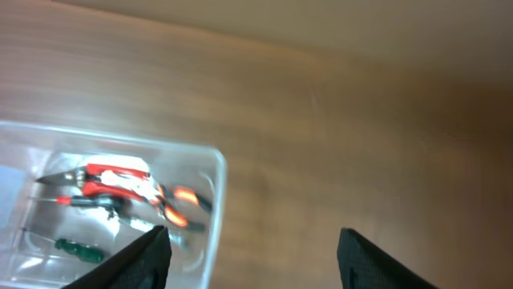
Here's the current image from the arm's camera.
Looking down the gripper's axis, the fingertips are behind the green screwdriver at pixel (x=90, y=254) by 0.203 m.
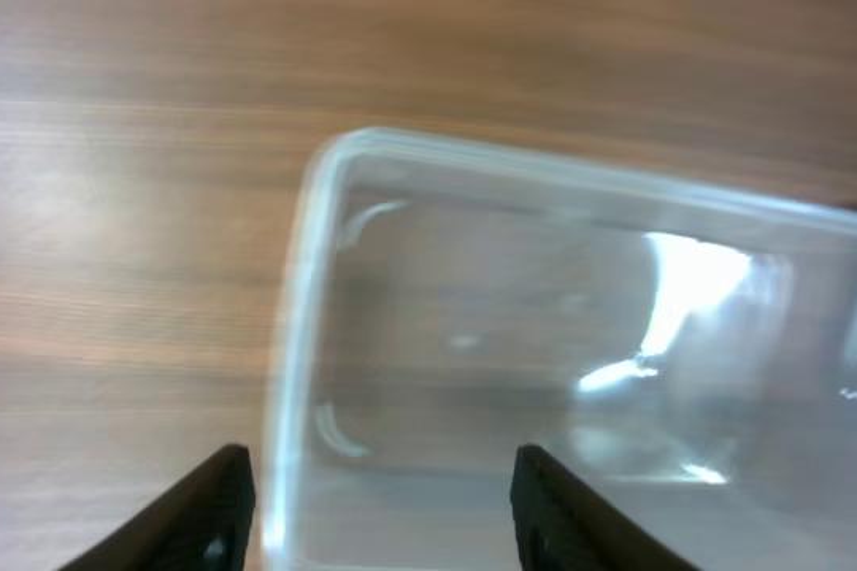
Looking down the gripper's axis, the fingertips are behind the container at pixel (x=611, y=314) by 0.205 m.
